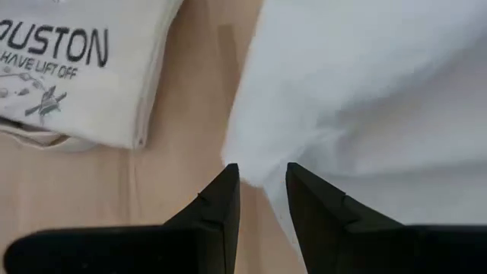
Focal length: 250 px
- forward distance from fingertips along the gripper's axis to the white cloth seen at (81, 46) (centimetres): 13.5
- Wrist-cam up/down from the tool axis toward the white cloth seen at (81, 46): up
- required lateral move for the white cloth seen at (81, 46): left
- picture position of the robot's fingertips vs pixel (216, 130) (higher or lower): lower
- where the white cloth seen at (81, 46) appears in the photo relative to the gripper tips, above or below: above
